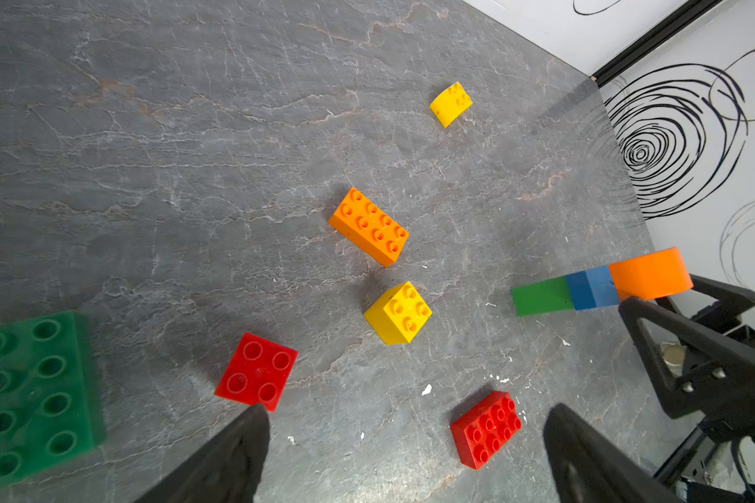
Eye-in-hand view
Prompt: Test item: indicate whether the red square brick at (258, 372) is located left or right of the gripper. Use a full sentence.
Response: Aligning the TCP with the red square brick at (258, 372) requires a shift to the left.

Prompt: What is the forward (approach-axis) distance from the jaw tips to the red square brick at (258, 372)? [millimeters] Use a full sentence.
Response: In the pointing direction, the distance still to close between the jaws and the red square brick at (258, 372) is 49 millimeters.

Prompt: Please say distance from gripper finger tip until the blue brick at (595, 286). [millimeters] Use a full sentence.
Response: The gap between the jaw tips and the blue brick at (595, 286) is about 220 millimeters.

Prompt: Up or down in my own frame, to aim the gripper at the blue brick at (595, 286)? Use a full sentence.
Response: In the gripper's frame, the vertical direction toward the blue brick at (595, 286) is down.

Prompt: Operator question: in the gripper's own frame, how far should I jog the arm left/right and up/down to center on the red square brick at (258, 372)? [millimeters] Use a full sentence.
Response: The in-plane displacement from the gripper axis to the red square brick at (258, 372) amounts to 82 millimeters left and 38 millimeters down.

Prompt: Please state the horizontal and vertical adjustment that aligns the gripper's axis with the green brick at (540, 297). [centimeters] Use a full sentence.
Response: The alignment correction needed for the green brick at (540, 297) in the gripper's frame is 13.8 centimeters right and 8.9 centimeters down.

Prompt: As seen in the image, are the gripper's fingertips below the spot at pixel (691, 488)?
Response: No.

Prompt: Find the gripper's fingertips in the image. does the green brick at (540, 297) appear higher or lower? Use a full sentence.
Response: The green brick at (540, 297) is higher in the image.

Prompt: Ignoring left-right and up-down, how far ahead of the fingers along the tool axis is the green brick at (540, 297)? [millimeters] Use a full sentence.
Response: In the pointing direction, the distance still to close between the jaws and the green brick at (540, 297) is 187 millimeters.

